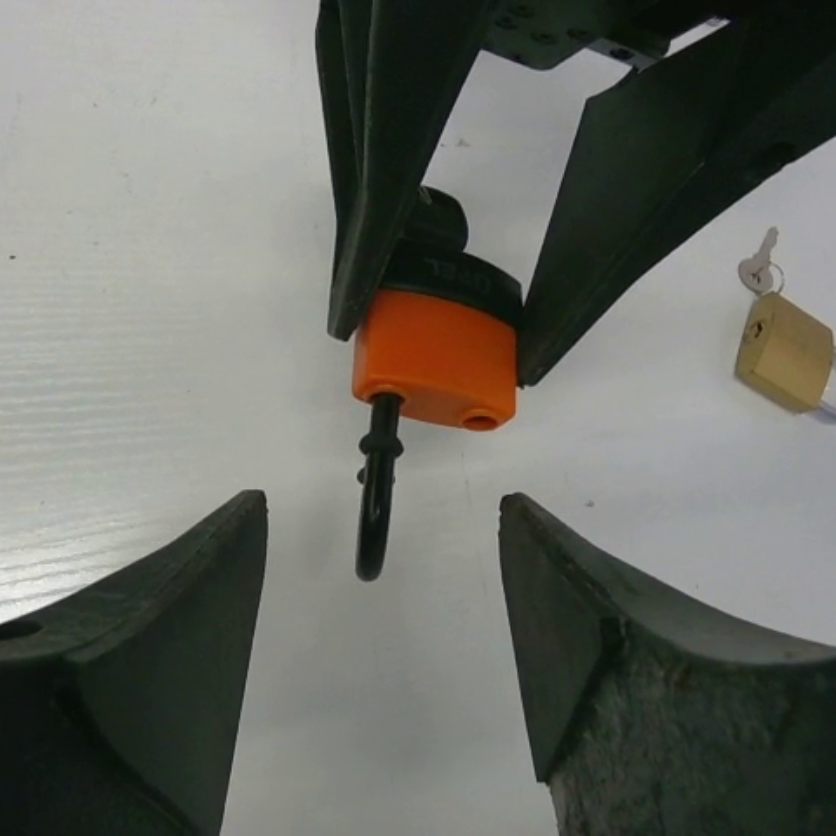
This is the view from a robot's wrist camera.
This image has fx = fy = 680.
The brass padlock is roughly 1.7 inches across.
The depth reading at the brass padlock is 12.6 inches.
